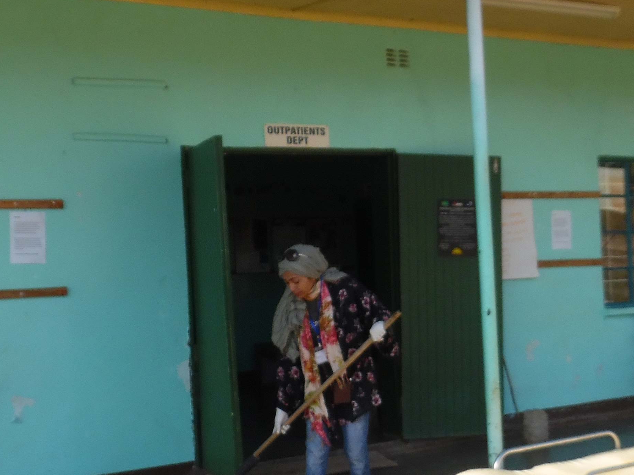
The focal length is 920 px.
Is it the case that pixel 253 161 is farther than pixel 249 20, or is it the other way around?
pixel 253 161

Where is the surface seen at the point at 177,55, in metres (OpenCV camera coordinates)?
(-0.97, -1.26, 6.28)

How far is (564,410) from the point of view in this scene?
783 cm

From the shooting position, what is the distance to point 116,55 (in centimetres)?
606

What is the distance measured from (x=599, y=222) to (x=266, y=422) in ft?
11.2

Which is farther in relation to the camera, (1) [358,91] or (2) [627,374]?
(2) [627,374]

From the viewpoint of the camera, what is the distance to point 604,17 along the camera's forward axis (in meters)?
7.34

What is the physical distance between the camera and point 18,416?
566 cm

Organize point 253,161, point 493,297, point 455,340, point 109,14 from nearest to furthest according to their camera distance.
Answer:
point 493,297, point 109,14, point 455,340, point 253,161

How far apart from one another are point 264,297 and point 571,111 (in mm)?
3854

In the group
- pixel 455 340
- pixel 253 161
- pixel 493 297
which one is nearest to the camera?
pixel 493 297

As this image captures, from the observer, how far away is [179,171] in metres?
6.24

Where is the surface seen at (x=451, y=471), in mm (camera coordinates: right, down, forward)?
(913, 1608, 6393)

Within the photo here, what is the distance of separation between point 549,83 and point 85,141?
13.6 ft

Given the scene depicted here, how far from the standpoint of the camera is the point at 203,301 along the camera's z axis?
6.00 metres

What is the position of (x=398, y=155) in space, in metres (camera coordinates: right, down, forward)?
(0.60, -0.61, 6.93)

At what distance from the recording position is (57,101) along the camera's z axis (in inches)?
230

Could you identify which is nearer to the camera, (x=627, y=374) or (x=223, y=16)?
(x=223, y=16)

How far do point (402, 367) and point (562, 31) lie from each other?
3.27 m

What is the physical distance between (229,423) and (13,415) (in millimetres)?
1371

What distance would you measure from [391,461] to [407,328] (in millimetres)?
979

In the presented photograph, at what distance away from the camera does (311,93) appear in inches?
269

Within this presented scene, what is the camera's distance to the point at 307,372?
5.02 metres
